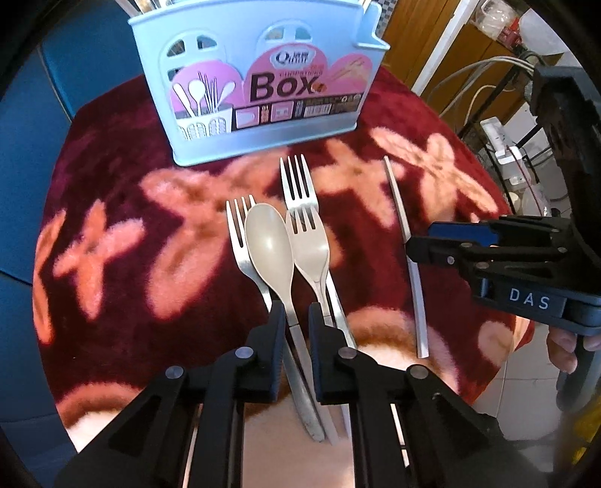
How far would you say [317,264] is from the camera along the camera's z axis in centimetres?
14.8

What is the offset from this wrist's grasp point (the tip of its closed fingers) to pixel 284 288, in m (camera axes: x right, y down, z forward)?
(-0.009, -0.012, 0.009)

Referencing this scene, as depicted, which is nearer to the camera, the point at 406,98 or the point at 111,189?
the point at 111,189

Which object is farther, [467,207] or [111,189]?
[467,207]

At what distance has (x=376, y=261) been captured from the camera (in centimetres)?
16.1

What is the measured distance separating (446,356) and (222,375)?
168mm

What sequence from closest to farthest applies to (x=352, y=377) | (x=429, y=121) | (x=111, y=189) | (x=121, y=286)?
(x=352, y=377) → (x=121, y=286) → (x=111, y=189) → (x=429, y=121)

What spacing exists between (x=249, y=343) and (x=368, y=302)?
93 millimetres

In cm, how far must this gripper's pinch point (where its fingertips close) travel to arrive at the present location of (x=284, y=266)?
3.0

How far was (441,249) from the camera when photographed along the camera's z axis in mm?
124

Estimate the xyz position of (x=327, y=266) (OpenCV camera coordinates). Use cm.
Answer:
(1.8, 1.0, 14.9)

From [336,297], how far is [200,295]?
87 mm

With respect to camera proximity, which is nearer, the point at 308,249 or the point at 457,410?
the point at 457,410

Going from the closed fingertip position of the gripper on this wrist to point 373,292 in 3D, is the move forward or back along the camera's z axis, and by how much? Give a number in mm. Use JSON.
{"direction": "forward", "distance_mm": 22}

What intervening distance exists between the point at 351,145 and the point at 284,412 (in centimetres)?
23.3

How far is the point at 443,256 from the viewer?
12.1 centimetres

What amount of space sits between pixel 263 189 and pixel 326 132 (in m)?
0.096

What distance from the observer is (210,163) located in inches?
7.05

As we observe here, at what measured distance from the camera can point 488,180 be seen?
0.234 m

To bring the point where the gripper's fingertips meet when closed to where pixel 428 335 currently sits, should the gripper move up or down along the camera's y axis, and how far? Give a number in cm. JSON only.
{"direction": "down", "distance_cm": 2.9}

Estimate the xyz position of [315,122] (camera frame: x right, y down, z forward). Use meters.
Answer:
(0.014, -0.117, 0.189)

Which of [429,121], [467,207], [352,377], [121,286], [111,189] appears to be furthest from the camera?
[429,121]

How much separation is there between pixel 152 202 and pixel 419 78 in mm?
1672

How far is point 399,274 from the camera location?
16.0 cm

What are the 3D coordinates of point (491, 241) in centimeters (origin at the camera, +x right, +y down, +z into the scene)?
(13.8, -0.6, 12.4)

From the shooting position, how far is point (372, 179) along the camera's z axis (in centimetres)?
19.1

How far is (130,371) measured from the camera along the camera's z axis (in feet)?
0.352
